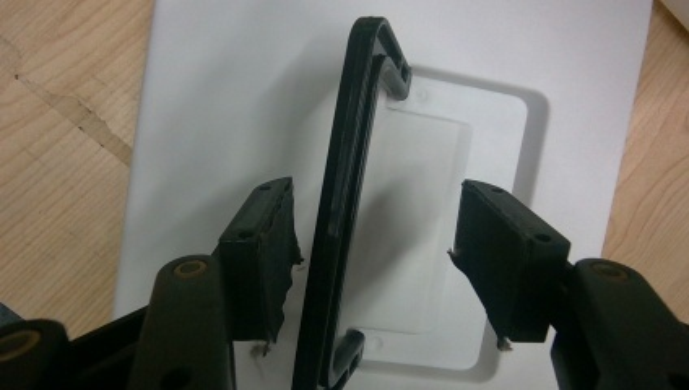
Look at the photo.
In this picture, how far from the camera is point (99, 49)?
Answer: 14.3 cm
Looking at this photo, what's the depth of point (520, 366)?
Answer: 14.7 cm
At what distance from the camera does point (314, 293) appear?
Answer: 7.5 cm
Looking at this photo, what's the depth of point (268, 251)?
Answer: 7.7 cm
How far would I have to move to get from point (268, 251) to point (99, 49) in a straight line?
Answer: 12.8 cm
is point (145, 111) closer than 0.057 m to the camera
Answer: no
